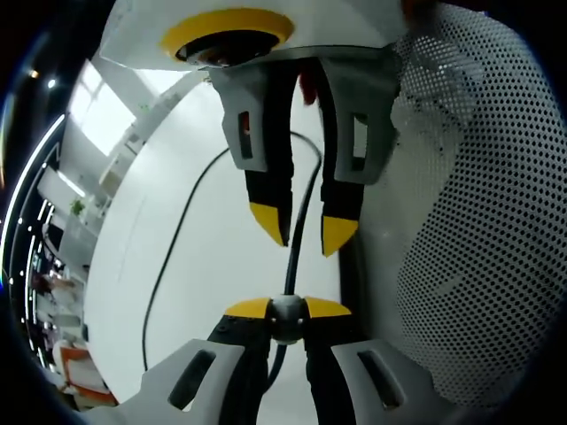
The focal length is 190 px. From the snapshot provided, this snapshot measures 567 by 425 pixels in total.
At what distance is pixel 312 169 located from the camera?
27.4 cm

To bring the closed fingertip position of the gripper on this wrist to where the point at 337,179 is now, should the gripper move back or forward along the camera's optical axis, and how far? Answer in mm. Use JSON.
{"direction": "back", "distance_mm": 32}

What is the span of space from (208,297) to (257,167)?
8.57 inches

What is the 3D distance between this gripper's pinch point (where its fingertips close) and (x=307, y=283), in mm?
84

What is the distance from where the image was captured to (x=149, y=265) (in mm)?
315

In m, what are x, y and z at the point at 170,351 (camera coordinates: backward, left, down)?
(-0.200, 0.190, 0.225)

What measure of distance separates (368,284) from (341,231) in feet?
0.362

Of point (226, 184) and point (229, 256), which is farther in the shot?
point (226, 184)

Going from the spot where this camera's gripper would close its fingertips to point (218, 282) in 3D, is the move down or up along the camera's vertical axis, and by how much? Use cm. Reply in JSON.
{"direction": "down", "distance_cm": 3.7}

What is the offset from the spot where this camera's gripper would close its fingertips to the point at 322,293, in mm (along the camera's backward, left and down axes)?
(-69, -34, 26)

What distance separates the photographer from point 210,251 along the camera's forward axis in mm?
269

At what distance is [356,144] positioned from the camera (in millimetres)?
71

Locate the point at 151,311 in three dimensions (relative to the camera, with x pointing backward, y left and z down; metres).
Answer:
(-0.254, 0.260, 0.187)

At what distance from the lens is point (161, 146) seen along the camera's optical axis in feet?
2.291

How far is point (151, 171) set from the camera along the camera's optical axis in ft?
1.918

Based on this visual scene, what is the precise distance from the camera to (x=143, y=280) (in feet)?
0.988

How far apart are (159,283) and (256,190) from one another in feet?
1.039

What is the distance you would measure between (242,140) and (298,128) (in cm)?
28.8

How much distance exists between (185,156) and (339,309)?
0.570m

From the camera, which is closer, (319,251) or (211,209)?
(319,251)

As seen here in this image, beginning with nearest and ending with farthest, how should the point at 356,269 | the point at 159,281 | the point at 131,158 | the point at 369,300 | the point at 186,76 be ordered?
1. the point at 369,300
2. the point at 356,269
3. the point at 159,281
4. the point at 186,76
5. the point at 131,158

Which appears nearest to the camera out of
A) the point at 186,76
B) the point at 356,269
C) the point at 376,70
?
the point at 376,70

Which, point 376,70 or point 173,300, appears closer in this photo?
point 376,70

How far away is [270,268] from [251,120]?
0.587 ft

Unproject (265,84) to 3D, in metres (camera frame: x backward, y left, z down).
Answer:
(-0.067, 0.009, -0.056)

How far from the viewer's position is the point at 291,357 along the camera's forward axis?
158 mm

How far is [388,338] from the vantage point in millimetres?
137
